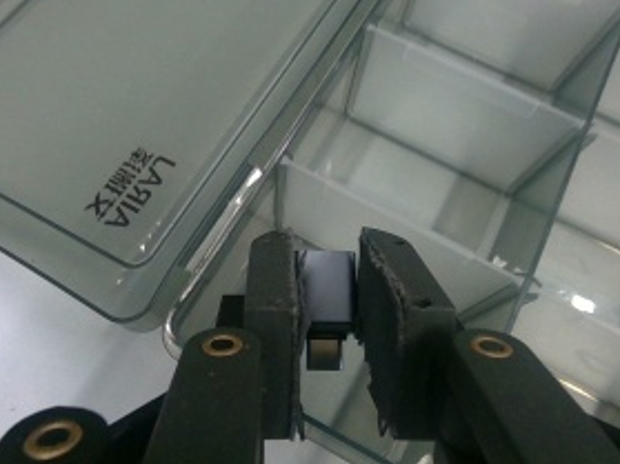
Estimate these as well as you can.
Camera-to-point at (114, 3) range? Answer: 7.0in
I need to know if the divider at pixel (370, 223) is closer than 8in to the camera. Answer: yes
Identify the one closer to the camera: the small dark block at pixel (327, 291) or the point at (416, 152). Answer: the small dark block at pixel (327, 291)
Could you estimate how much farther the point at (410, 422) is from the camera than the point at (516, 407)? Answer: 0.8in
